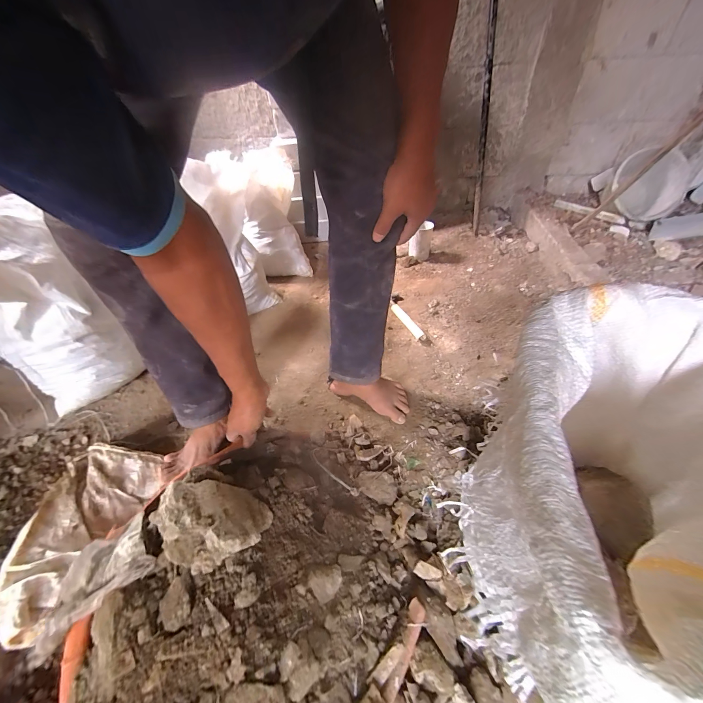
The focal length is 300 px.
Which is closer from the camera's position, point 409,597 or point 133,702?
point 133,702

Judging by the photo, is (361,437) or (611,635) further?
(361,437)

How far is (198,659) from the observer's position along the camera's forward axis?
0.323m

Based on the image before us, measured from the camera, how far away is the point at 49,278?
2.004ft

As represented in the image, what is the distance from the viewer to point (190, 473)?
0.440 metres

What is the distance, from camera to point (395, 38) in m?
0.344

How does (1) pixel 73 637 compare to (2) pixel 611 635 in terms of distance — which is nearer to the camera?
(2) pixel 611 635

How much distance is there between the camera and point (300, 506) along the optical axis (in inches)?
18.50

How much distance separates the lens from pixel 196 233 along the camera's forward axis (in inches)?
12.40

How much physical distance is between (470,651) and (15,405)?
1.125 metres

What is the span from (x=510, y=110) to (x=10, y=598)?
1.861 m

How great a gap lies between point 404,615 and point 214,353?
0.452 m

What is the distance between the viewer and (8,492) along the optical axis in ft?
1.869

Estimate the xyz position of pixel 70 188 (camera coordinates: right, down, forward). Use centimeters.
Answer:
(-18.7, -10.8, 19.7)

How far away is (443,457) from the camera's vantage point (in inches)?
24.45

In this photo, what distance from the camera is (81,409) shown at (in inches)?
29.34

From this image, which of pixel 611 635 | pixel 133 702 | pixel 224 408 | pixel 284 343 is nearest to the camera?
pixel 611 635

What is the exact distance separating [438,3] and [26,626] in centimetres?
91.0

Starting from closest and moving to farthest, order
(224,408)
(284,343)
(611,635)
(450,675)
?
1. (611,635)
2. (450,675)
3. (224,408)
4. (284,343)

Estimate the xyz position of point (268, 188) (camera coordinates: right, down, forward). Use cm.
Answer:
(-31.1, -61.1, 110.9)

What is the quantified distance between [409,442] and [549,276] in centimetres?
80.7

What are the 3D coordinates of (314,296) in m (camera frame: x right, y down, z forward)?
(-0.137, -0.208, 1.109)

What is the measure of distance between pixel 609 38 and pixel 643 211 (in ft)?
1.916
